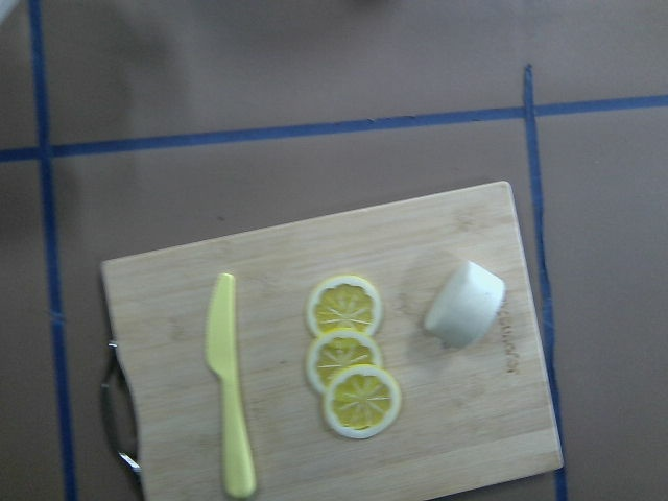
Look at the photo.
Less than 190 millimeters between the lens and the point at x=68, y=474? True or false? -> false
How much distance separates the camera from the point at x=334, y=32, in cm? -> It's roughly 40.5 centimeters from the lens.
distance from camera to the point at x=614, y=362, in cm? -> Estimated at 40.8 centimeters.
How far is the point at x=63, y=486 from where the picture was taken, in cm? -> 38.5 centimeters.
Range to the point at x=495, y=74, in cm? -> I'd say 41.0 centimeters.
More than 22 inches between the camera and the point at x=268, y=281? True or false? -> false
